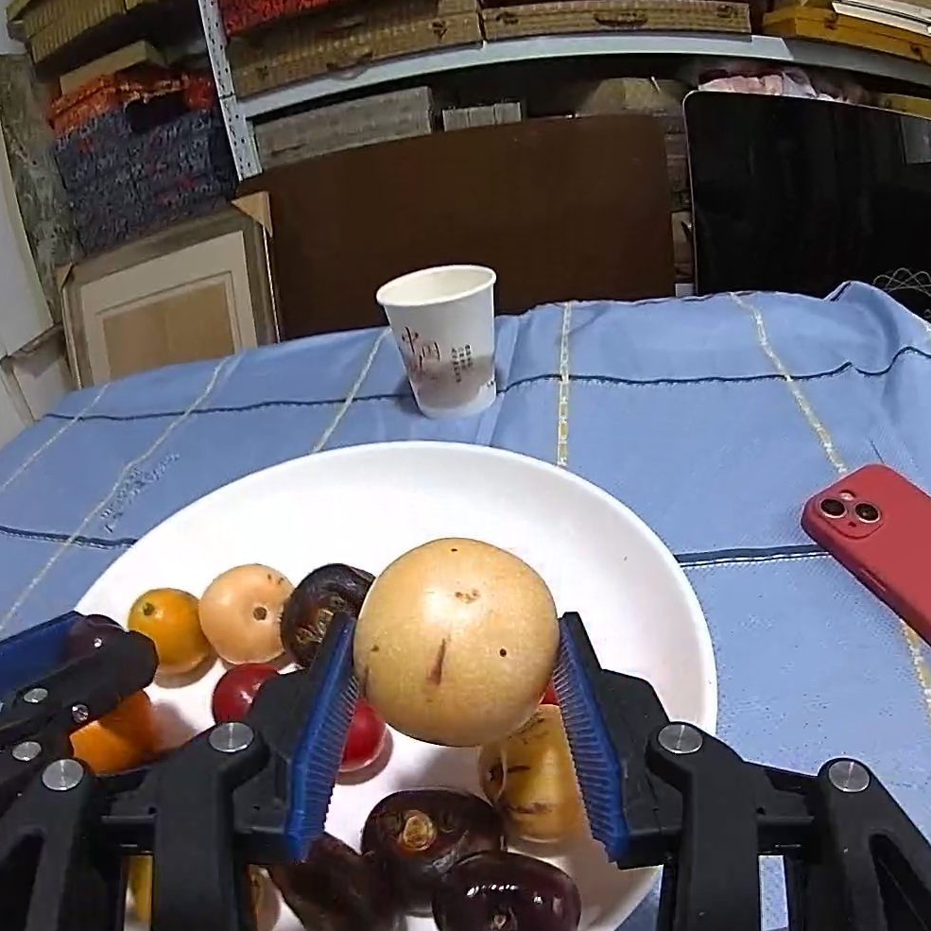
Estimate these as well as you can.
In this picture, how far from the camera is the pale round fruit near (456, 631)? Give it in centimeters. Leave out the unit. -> 10.6
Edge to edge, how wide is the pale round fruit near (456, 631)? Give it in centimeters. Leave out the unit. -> 4.0
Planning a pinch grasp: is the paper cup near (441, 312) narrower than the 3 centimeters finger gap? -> no
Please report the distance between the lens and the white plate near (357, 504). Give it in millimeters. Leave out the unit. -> 278
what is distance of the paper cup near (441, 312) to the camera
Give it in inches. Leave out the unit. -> 12.6
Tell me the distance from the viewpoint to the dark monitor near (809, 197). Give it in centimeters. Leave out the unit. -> 84.7
